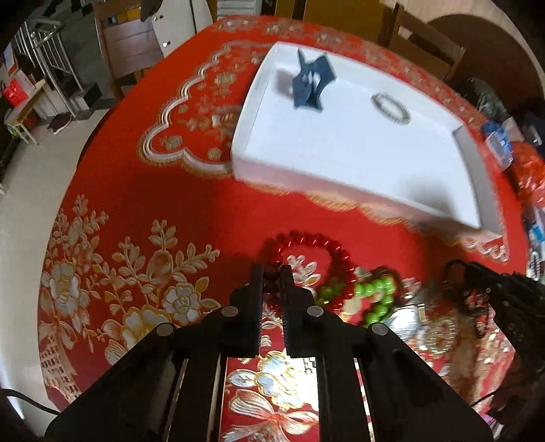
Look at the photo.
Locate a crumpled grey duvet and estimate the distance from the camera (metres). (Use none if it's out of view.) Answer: none
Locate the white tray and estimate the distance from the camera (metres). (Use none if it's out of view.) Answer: 340,190, 0.14 metres
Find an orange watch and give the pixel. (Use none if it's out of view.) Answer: none
